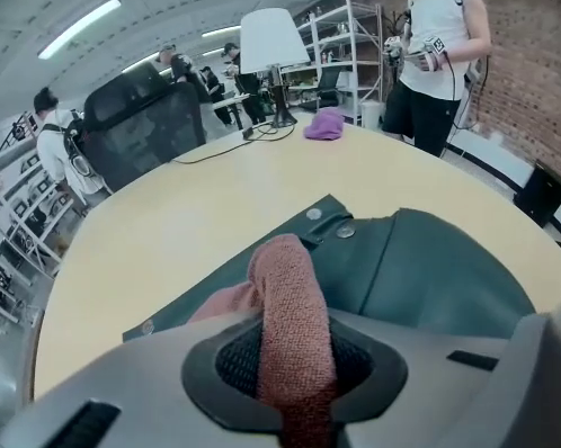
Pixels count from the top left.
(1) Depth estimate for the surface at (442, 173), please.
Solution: It's 23.4 centimeters away.
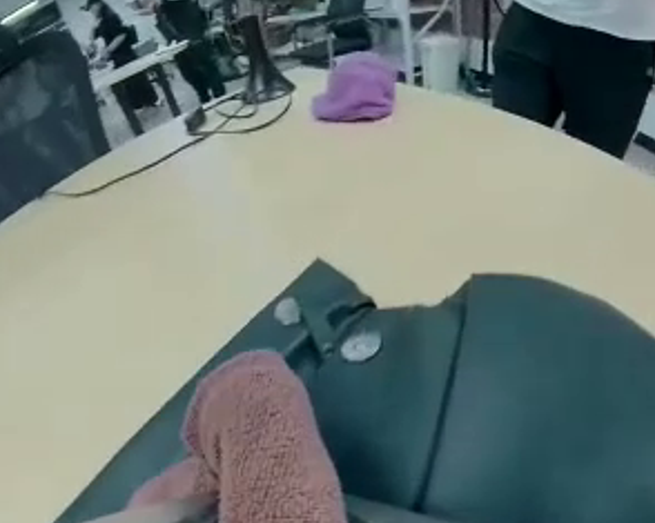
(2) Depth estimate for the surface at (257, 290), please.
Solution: It's 22.8 centimeters away.
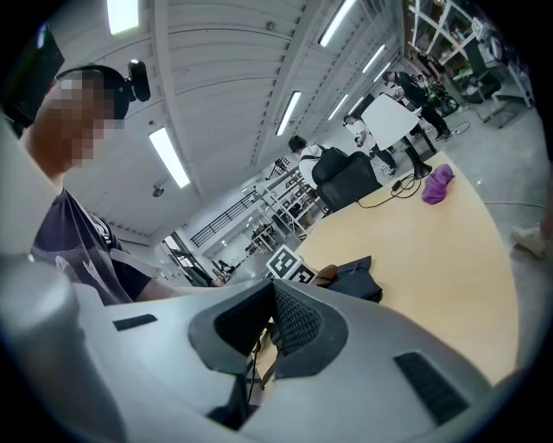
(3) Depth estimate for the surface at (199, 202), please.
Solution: It's 335.7 centimeters away.
